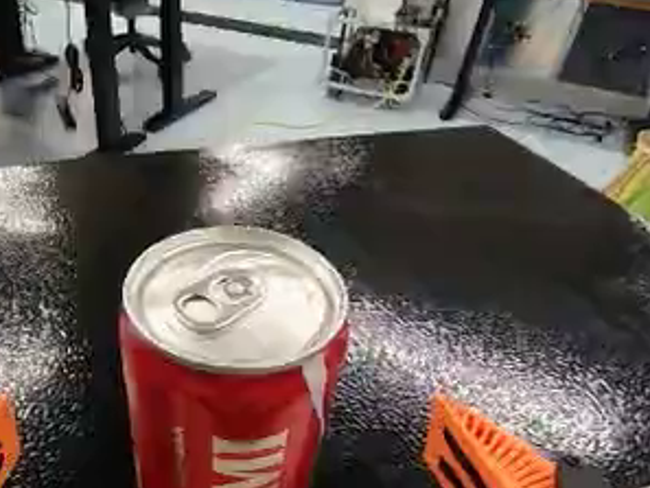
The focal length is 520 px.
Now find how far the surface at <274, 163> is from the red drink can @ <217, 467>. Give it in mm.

320 millimetres

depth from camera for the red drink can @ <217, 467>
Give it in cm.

13.0 centimetres

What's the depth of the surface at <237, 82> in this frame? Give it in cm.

308.4 centimetres

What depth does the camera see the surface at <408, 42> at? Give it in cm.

289.6 centimetres

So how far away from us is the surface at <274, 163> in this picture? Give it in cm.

42.5 centimetres

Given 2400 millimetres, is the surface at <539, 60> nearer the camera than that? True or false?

false

